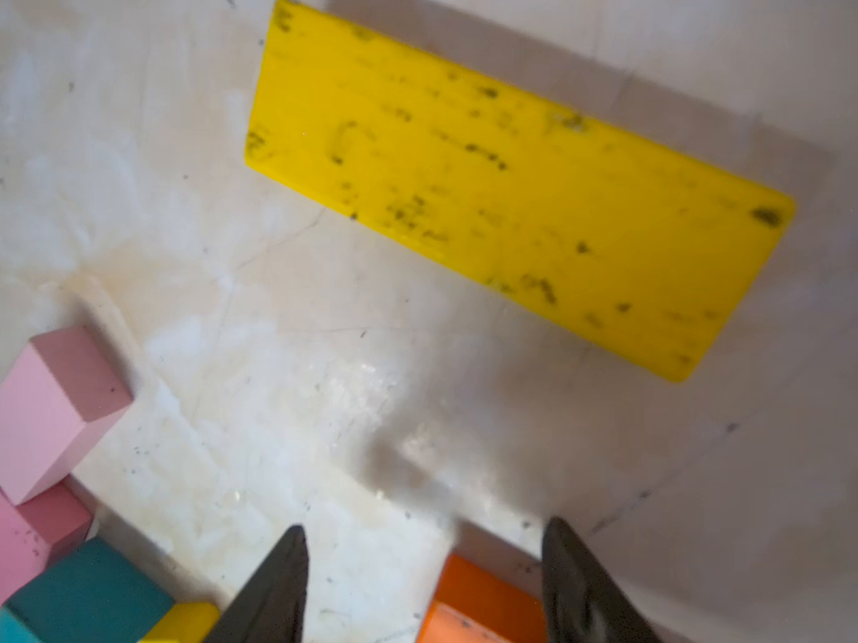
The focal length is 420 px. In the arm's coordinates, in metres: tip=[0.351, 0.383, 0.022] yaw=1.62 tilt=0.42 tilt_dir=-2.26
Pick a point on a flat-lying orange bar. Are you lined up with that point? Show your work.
Flat-lying orange bar: pixel (479, 629)
Where the gripper would land: (428, 523)
Gap right in the picture ≈ 0.015 m
Gap up in the picture ≈ -0.013 m
Picture right, in the arm's axes = (cos(yaw), sin(yaw)) = (cos(1.62), sin(1.62)) = (-0.049, 0.999)
Picture up, in the arm's axes = (-sin(yaw), cos(yaw)) = (-0.999, -0.049)
Move = gap right × picture right + gap up × picture up = 0.015 × (-0.049, 0.999) + (-0.013) × (-0.999, -0.049) = (0.012, 0.016) m
Goal = tip + move = (0.351, 0.383) + (0.012, 0.016) = (0.363, 0.399) m
Distance to move = √(0.012² + 0.016²) = 0.02000 m
Lined up (within 0.02 m)? 0.02000 ≥ 0.02, so no
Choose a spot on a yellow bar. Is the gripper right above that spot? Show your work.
Yellow bar: pixel (517, 188)
Where the gripper would land: (428, 523)
Gap right in the picture ≈ 0.020 m
Gap up in the picture ≈ 0.074 m
Picture right, in the arm's axes = (cos(yaw), sin(yaw)) = (cos(1.62), sin(1.62)) = (-0.049, 0.999)
Picture up, in the arm's axes = (-sin(yaw), cos(yaw)) = (-0.999, -0.049)
Move = gap right × picture right + gap up × picture up = 0.020 × (-0.049, 0.999) + 0.074 × (-0.999, -0.049) = (-0.075, 0.016) m
Goal = tip + move = (0.351, 0.383) + (-0.075, 0.016) = (0.276, 0.399) m
Distance to move = √((-0.075)² + 0.016²) = 0.077 m
Lined up (within 0.02 m)? 0.077 ≥ 0.02, so no
